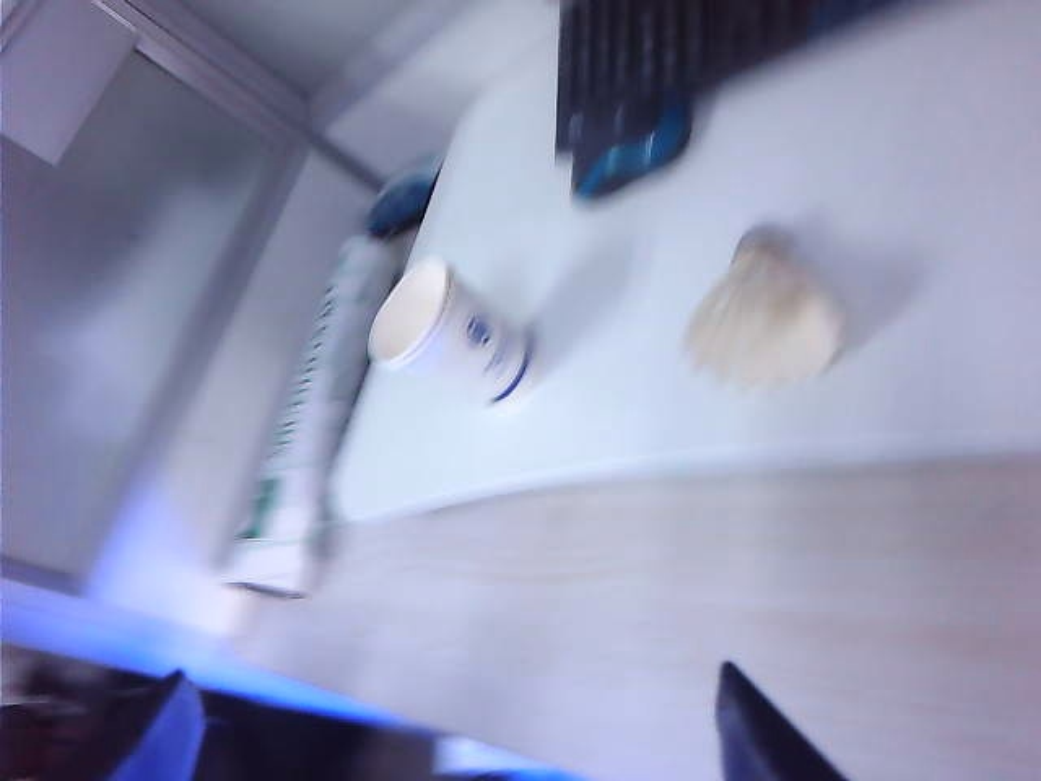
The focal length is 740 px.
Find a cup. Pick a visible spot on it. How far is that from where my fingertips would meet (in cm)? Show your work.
Where the fingertips would meet: pixel (460, 676), depth ≈ 9.6 cm
Cup: pixel (448, 335), depth ≈ 42.8 cm
Ahead = object depth - fingertip depth = 42.8 - 9.6 = 33.2 cm
Right of the fingertips ≈ -3.8 cm
Down from the fingertips ≈ -6.7 cm
Straight-line distance = √(ahead² + right² + down²) = √(33.2² + (-3.8)² + (-6.7)²) = 34.1 cm
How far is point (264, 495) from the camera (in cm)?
70.6
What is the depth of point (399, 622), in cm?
57.8
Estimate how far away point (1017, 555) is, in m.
0.30
